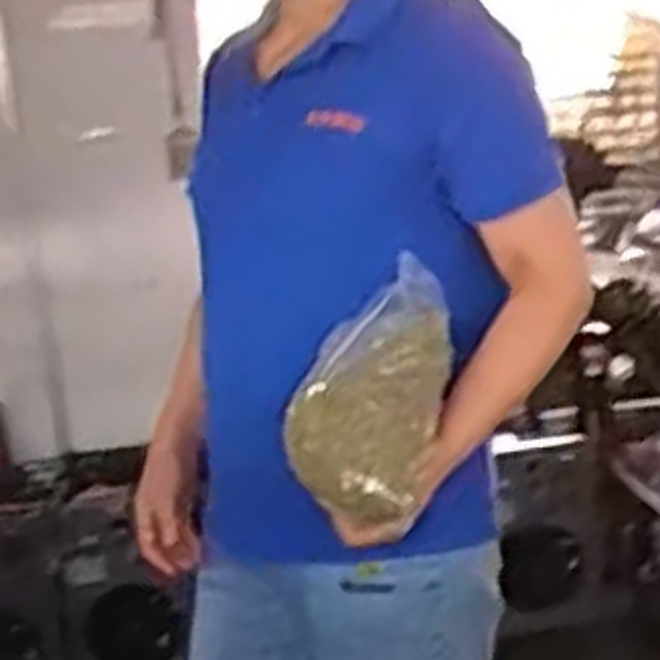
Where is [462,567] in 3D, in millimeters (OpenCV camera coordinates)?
(136, 243, 1323)

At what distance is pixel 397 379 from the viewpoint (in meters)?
1.204

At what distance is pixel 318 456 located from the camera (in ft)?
3.954

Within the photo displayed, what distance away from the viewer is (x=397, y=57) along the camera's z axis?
4.041 feet

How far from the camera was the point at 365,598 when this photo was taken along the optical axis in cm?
133.4

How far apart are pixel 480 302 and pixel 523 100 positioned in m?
0.225

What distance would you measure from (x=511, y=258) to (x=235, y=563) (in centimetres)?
44.9

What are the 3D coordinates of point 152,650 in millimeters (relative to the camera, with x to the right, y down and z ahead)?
(-386, 699, 2830)

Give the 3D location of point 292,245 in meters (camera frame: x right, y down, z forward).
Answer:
(-0.038, -0.085, 1.344)

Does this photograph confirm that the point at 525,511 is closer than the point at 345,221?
No

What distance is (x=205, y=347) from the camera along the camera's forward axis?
1.432 m

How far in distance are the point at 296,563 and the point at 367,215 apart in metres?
0.365

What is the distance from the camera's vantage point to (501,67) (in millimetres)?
1164

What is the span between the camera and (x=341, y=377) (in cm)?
121.5

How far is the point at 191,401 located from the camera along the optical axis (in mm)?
1475

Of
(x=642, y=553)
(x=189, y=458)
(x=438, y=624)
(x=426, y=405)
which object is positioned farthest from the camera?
(x=642, y=553)

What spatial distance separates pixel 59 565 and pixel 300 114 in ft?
5.664

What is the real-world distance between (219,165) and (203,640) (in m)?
0.536

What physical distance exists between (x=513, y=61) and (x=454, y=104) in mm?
78

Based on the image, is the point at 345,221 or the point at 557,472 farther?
the point at 557,472

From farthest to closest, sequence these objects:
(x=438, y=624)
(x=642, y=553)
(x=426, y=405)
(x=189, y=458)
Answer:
(x=642, y=553), (x=189, y=458), (x=438, y=624), (x=426, y=405)

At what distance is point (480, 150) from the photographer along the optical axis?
4.044 ft

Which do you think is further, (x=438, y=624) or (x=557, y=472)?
(x=557, y=472)
